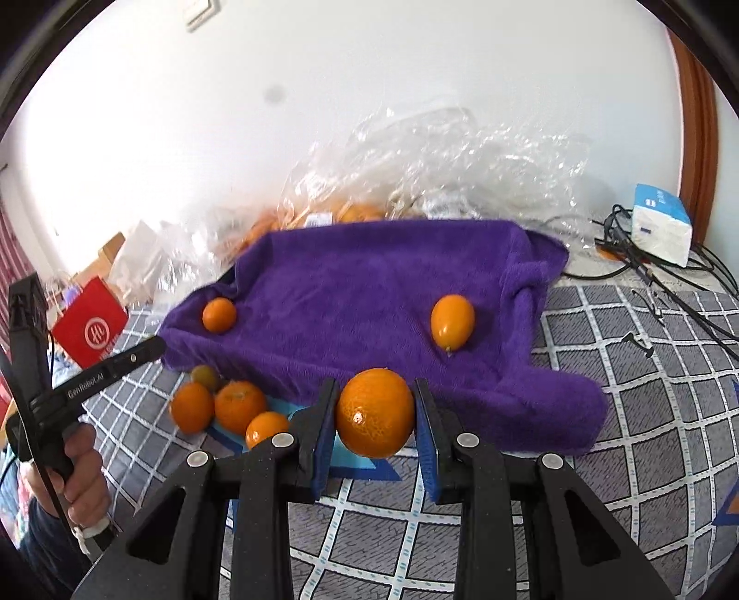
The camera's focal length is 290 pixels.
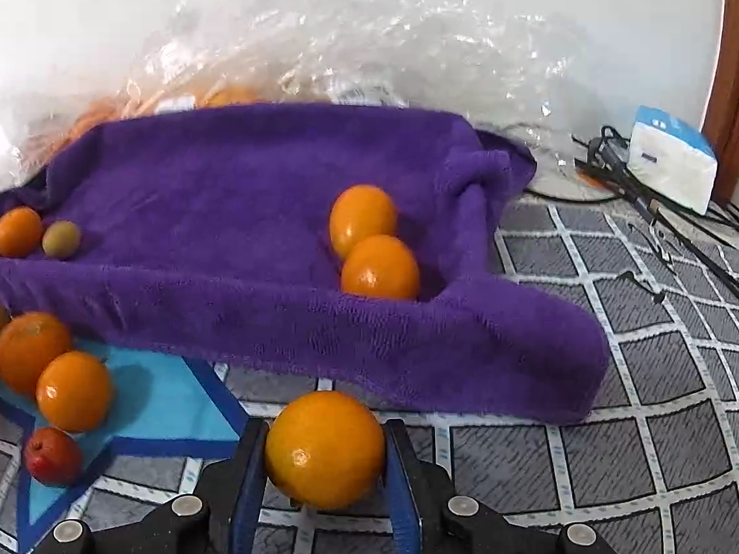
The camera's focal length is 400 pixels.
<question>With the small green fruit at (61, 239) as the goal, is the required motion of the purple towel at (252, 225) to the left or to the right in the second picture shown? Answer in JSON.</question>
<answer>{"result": "left"}</answer>
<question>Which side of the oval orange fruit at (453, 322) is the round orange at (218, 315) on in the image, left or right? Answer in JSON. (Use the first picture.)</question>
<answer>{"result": "left"}</answer>
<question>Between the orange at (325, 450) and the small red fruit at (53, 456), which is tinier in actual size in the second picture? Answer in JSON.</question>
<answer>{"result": "small red fruit"}</answer>
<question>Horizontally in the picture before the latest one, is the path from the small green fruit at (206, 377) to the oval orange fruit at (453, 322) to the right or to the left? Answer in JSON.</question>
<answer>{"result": "right"}</answer>
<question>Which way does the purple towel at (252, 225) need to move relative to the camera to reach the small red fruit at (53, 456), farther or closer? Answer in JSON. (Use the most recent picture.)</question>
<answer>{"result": "closer"}</answer>
